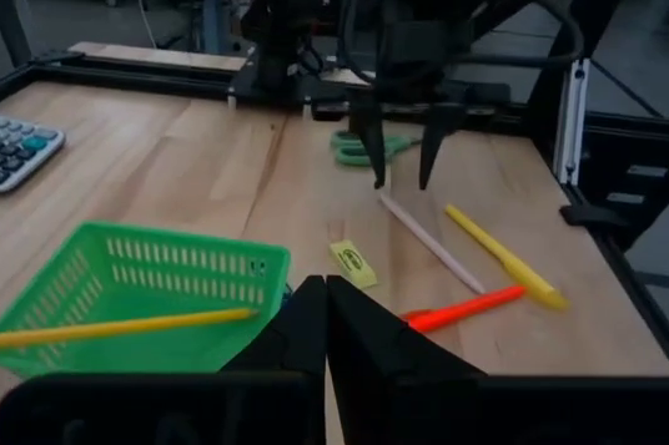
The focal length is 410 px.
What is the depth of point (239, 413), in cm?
3.5
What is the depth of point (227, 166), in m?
0.45
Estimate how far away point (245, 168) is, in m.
0.45
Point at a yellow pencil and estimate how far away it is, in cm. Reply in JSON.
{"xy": [542, 291], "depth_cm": 31.9}
